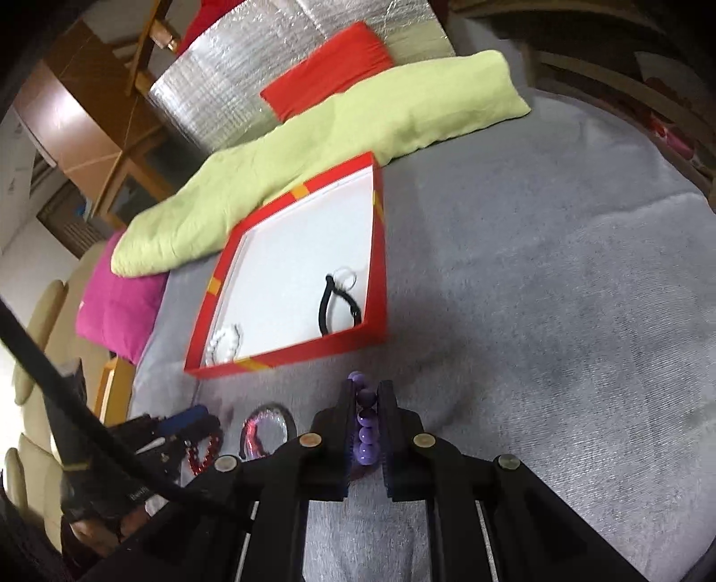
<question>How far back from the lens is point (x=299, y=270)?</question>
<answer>28.9 cm</answer>
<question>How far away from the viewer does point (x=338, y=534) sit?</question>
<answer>13.7 cm</answer>
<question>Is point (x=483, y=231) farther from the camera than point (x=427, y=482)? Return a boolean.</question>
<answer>True</answer>
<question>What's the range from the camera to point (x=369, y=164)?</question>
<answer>32.5 cm</answer>
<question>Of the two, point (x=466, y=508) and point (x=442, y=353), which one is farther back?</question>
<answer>Point (x=442, y=353)</answer>
